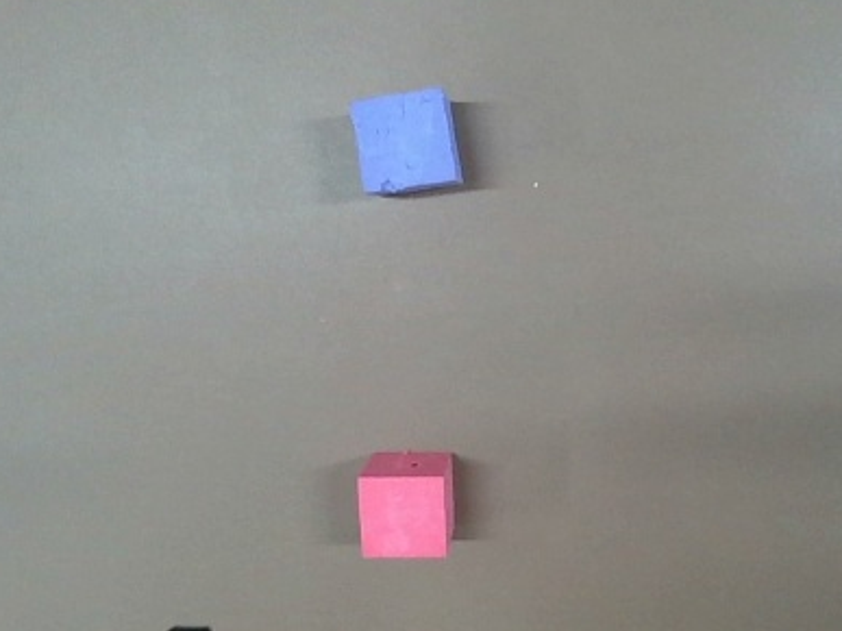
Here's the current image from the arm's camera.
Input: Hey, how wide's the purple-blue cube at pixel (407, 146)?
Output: Around 2.4 inches across.
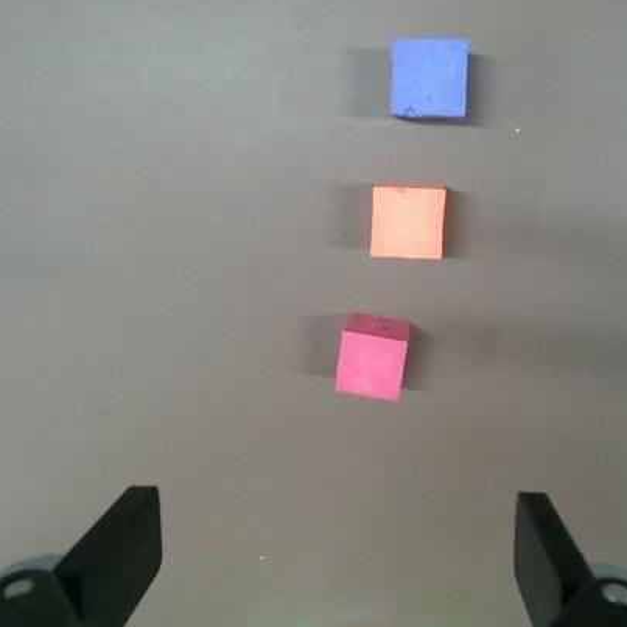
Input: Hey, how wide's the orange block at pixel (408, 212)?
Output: Around 2.3 inches across.
